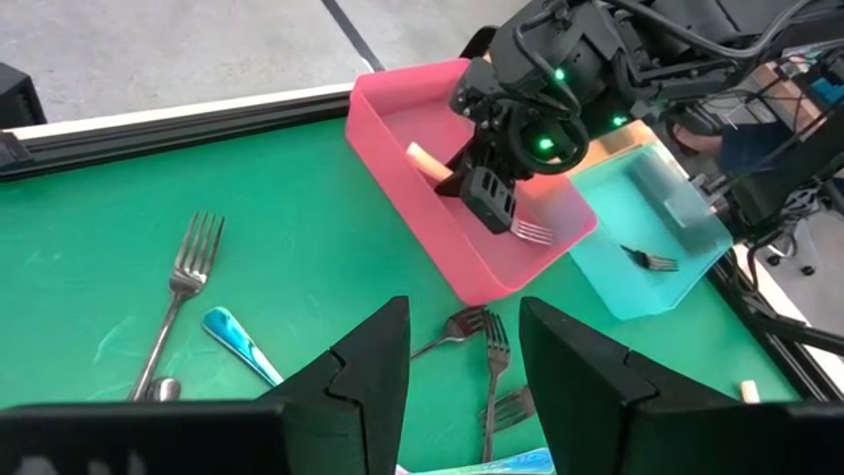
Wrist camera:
Prompt: If one sentence says the thin dark fork at (201,243) is not left of centre and another says the thin dark fork at (201,243) is not right of centre, which sentence is correct, the second or the first?
Response: the second

Prompt: To drag the thin dark fork at (201,243) toward the centre of the photo, which way should it be pulled, left or right?
Response: right

